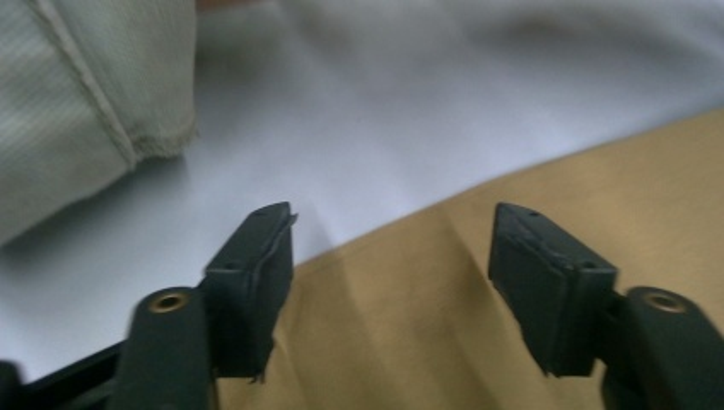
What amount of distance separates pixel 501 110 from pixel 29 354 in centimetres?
17.1

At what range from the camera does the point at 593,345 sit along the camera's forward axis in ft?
0.227

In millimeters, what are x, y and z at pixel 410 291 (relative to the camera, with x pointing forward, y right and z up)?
(113, 15, -26)

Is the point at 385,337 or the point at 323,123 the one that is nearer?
the point at 385,337

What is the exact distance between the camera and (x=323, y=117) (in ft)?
0.450

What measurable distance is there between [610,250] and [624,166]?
0.107 feet

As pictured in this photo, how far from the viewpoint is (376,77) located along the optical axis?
0.471ft

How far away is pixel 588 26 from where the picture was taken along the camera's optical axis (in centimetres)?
15.4

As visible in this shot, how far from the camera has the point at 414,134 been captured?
0.440ft

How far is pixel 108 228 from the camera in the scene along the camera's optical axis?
12.1 centimetres

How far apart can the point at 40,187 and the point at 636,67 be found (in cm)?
20.5

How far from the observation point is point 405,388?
0.339ft

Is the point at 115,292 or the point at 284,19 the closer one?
the point at 115,292

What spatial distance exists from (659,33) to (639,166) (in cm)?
6.7

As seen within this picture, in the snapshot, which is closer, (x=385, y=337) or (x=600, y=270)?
(x=600, y=270)

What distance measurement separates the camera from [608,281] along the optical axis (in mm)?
66

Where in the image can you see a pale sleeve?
(77,103)

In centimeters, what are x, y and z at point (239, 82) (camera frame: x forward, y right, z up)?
(14.3, -4.7, 4.7)
